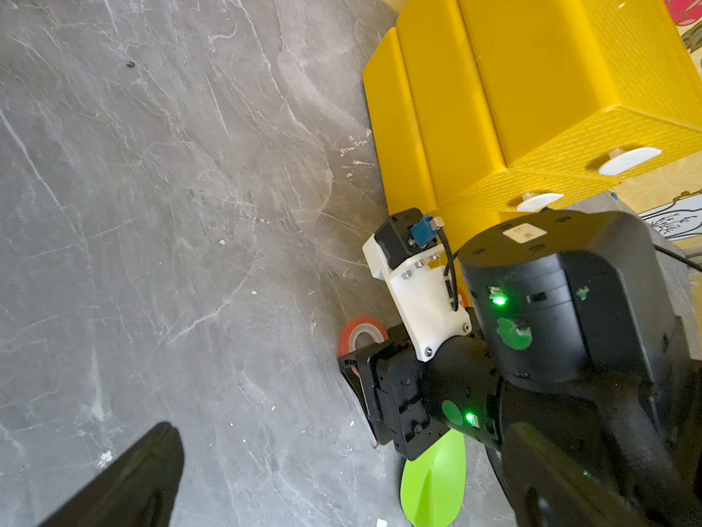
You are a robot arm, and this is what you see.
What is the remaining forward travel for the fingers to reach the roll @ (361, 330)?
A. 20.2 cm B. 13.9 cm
A
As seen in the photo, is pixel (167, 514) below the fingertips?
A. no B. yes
B
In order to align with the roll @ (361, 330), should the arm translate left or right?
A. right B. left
A
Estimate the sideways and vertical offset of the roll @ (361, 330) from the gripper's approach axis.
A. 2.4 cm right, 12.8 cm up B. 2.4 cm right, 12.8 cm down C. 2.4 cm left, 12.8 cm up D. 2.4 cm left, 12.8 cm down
B
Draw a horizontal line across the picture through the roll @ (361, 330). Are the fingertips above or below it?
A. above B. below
B
